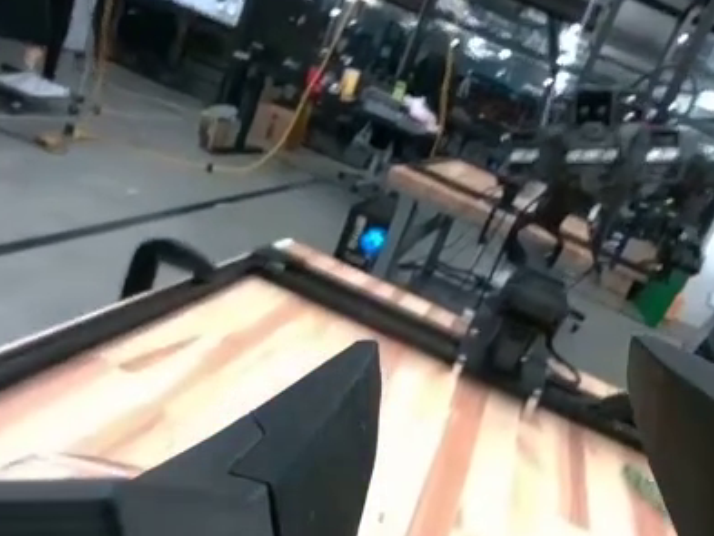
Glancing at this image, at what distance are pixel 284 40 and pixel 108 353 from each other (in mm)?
4640

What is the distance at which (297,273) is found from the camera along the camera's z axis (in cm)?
88.3

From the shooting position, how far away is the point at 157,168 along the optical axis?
4.166 m

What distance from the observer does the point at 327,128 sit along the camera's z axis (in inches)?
209.78

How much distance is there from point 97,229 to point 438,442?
8.982 ft

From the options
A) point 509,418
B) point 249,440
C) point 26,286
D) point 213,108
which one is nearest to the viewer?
point 249,440

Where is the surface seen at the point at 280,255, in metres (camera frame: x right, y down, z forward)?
(-0.109, -0.019, 0.912)

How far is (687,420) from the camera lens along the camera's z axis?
78 millimetres

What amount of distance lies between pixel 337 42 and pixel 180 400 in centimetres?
444.7

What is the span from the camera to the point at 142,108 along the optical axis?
17.954 feet

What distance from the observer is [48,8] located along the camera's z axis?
14.631 ft

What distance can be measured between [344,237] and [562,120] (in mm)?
2670

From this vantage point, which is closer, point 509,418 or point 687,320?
point 509,418

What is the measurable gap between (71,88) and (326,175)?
2.010m

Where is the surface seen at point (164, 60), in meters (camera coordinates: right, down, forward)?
(-1.701, -1.870, 5.601)

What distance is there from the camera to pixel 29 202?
3.029 m

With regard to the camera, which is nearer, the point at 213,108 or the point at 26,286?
the point at 26,286

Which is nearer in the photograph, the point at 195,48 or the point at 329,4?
the point at 329,4

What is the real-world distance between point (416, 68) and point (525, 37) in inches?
34.14

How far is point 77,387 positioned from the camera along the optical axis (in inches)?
20.83

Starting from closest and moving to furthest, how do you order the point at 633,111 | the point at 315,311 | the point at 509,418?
the point at 633,111 < the point at 509,418 < the point at 315,311

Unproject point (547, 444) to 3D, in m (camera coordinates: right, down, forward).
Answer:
(0.229, 0.211, 0.679)

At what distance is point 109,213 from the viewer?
322.9 centimetres
